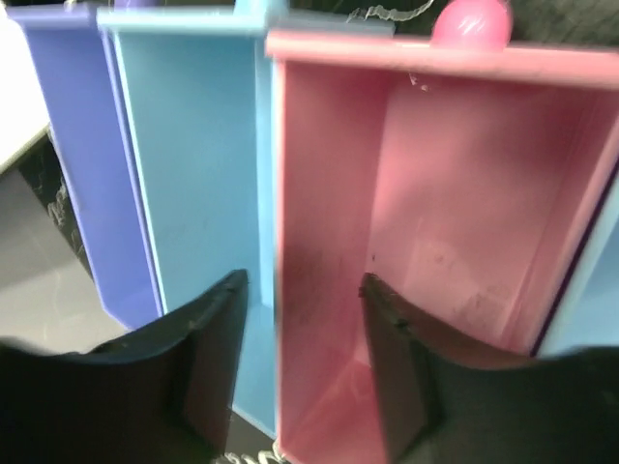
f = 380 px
Suppose the image were accidentally flipped left-to-right. On which side of centre would the light blue container at column 207, row 188 then be, left or right? -> Right.
Compared with the left side of the image, does the right side show less or more of the pink container at column 446, row 171? -> More.
Would a gripper entering from the right border of the photo reach the pink container at column 446, row 171 sooner than one entering from the left border? -> Yes.
